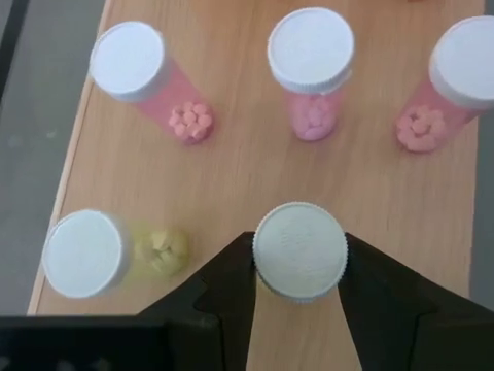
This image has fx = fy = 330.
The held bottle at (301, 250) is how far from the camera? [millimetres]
90 mm
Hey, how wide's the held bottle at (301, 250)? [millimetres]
25 mm
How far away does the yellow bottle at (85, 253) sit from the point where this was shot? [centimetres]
10.1 cm
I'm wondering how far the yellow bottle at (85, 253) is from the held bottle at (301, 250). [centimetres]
6.5 cm
